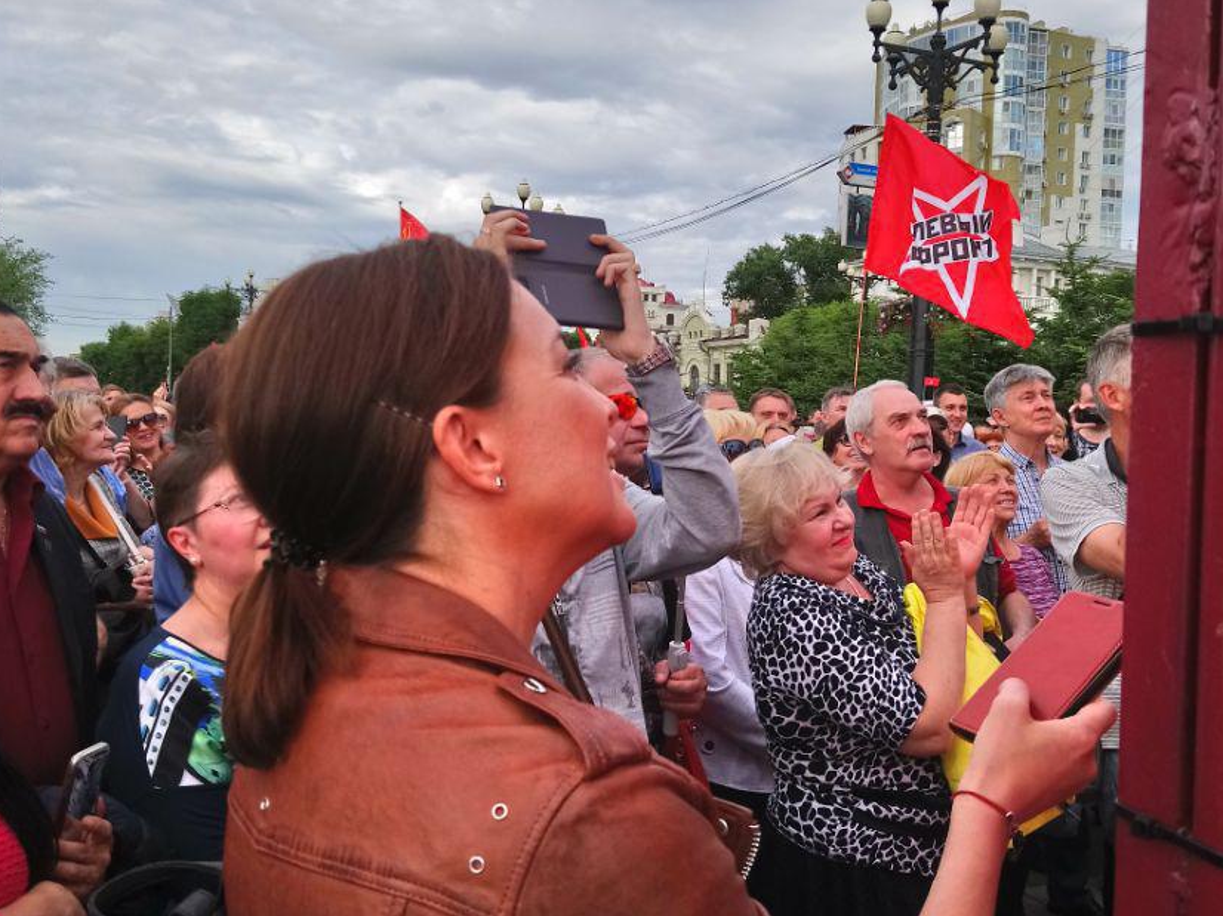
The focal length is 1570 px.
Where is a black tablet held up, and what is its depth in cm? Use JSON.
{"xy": [566, 271], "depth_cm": 263.1}
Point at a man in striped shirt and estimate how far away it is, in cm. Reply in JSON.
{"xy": [1040, 589], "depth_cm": 440.7}
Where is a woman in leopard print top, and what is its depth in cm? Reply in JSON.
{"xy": [849, 777], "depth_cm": 281.4}
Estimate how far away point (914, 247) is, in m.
6.337
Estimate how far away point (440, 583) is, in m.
1.477
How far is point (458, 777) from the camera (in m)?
1.351
